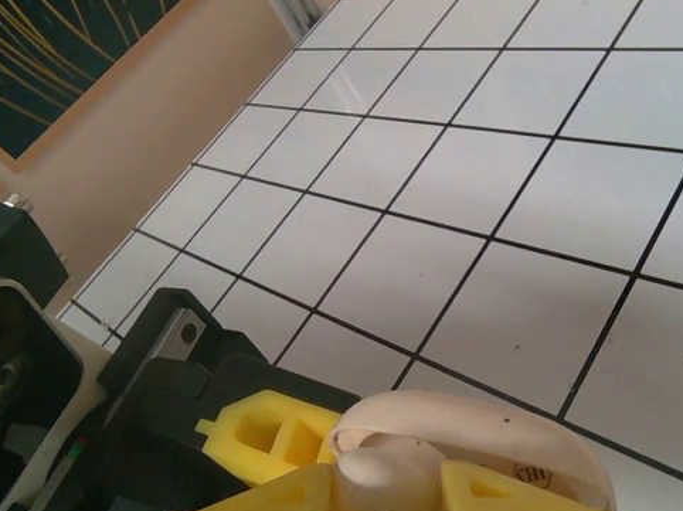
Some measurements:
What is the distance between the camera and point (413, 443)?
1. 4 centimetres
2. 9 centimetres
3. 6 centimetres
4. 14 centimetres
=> 2
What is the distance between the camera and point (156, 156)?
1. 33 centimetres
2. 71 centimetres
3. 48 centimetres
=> 2
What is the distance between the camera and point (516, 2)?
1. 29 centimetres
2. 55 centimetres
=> 2
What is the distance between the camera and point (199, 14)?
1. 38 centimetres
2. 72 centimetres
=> 2
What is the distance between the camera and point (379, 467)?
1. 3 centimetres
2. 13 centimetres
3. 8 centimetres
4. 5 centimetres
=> 3
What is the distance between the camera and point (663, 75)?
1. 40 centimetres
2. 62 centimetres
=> 1
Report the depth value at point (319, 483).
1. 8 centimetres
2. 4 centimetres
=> 1
